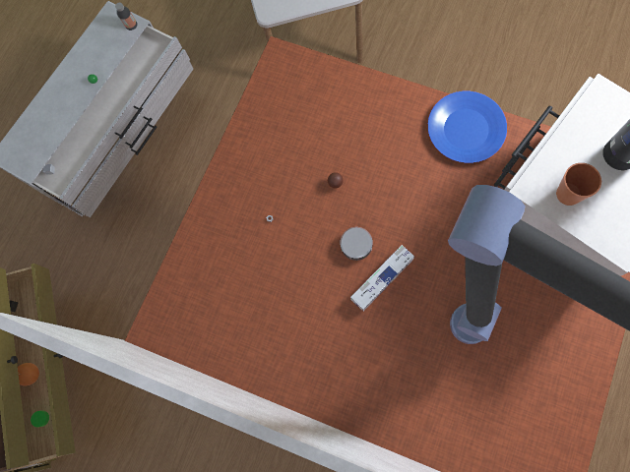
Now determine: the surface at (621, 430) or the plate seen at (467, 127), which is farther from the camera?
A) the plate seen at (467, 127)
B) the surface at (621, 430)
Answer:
B
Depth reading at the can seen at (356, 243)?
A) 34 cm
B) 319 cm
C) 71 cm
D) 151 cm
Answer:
D
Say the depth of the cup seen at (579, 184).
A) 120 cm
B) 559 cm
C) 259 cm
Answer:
A
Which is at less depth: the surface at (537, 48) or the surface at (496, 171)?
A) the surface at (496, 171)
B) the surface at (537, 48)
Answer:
A
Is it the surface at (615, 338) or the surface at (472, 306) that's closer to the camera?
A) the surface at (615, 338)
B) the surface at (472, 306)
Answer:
B
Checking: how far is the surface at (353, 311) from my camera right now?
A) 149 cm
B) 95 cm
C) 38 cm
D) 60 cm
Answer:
A
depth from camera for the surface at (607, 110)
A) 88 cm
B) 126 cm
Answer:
B
